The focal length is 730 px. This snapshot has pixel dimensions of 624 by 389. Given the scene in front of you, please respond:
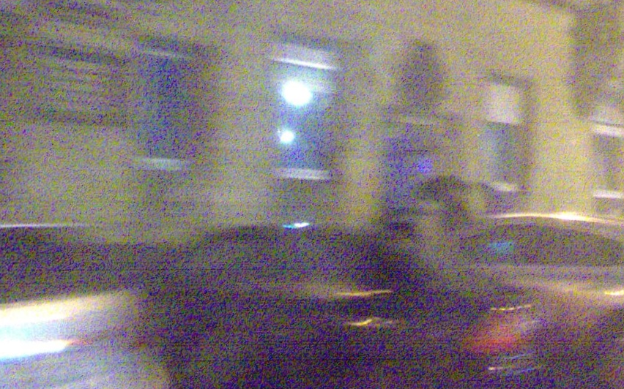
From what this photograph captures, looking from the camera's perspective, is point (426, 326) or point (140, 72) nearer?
point (426, 326)

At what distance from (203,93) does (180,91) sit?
0.53 m

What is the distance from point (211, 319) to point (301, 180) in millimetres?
6041

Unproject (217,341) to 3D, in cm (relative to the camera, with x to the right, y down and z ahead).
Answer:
(-64, 100, 524)

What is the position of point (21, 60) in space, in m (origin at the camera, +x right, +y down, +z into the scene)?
(-3.41, -1.53, 9.59)

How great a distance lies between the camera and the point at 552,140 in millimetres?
13919

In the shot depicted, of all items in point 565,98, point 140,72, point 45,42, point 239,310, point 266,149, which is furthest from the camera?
point 565,98

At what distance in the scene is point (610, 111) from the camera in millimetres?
15161

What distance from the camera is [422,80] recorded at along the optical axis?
45.0ft

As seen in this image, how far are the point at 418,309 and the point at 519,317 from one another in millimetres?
681

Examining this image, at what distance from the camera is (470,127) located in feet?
42.3

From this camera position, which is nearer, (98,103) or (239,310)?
(239,310)

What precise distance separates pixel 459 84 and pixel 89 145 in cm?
624

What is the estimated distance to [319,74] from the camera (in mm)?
12214

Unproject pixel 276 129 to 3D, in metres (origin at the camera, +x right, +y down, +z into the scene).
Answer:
(-0.49, -0.92, 11.06)

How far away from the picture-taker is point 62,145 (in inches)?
382

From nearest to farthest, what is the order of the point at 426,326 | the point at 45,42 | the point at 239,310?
1. the point at 426,326
2. the point at 239,310
3. the point at 45,42

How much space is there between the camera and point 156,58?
10950mm

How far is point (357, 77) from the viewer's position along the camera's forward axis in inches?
464

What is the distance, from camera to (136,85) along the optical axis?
10112 millimetres

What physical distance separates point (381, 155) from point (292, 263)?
6.56m

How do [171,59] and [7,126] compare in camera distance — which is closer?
[7,126]

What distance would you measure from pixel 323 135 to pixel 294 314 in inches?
296
